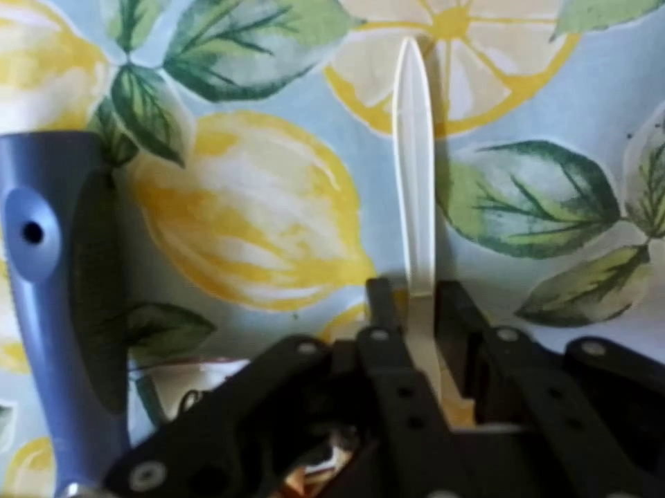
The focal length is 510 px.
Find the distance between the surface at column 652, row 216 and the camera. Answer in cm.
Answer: 15.5
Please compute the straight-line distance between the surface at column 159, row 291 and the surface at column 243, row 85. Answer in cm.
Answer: 7.9
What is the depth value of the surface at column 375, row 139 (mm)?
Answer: 160
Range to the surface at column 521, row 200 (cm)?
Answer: 15.8
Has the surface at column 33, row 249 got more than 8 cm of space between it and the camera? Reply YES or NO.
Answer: YES
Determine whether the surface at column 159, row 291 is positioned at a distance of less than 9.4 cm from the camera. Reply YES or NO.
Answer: NO
